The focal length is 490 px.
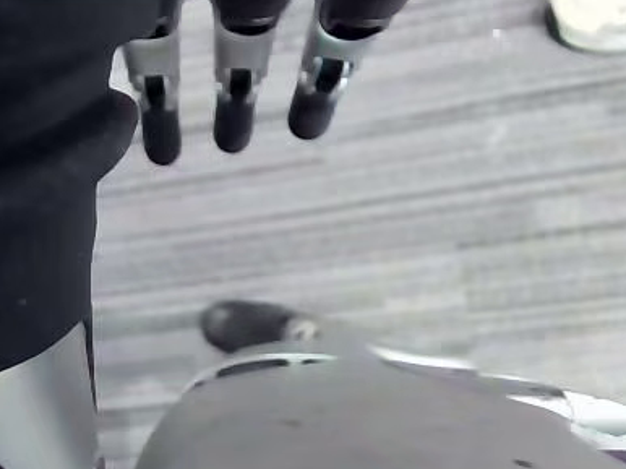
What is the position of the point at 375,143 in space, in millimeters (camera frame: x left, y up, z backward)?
(-73, 111, -611)

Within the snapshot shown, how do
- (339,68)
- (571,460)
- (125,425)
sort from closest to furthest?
(571,460)
(339,68)
(125,425)

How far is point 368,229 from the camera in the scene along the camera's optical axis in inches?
23.47

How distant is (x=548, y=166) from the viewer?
0.610 m

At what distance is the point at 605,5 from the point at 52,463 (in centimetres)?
69.7

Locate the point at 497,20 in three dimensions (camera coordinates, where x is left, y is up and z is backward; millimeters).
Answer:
(-219, 261, -636)

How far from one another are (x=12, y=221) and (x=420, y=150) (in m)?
0.593

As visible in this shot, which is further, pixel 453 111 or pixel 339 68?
pixel 453 111

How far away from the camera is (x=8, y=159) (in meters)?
0.046

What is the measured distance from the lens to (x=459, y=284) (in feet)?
1.934

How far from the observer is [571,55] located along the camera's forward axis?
0.629m

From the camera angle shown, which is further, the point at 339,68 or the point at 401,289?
the point at 401,289

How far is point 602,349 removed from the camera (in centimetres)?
58.1

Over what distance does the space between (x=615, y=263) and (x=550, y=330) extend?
100 mm

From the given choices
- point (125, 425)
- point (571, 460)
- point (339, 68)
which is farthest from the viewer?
point (125, 425)

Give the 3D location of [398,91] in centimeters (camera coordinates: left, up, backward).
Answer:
(-10.1, 17.6, -62.1)

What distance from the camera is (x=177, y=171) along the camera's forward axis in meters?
0.600

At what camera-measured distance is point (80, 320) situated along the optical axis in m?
0.066

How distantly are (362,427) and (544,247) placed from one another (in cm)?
52.4

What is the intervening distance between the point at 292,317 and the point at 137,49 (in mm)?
486

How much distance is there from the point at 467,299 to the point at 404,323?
7.3 cm

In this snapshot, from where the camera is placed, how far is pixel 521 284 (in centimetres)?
59.1

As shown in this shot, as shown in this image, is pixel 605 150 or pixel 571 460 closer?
pixel 571 460
